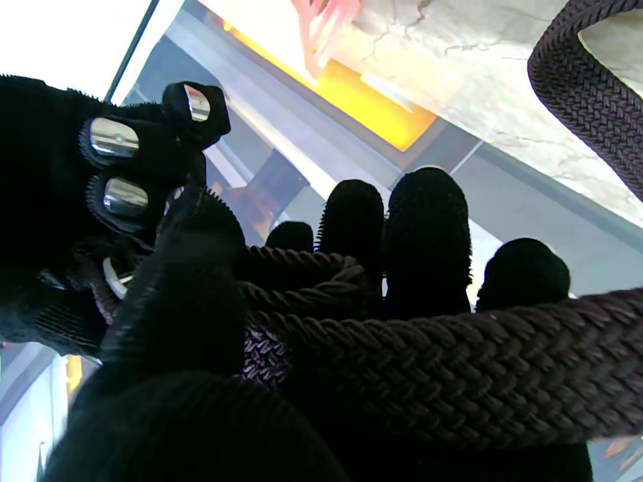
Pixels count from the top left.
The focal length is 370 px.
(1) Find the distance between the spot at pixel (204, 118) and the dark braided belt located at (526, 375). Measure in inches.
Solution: Around 5.1 in, point to point.
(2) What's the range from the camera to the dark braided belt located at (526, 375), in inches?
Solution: Estimated at 2.5 in.
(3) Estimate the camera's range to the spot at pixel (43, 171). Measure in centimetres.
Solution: Close to 15.3 cm.
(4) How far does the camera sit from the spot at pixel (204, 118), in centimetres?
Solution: About 13.9 cm from the camera.
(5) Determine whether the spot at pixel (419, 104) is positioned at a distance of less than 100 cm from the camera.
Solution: Yes
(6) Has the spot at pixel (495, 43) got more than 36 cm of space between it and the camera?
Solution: No
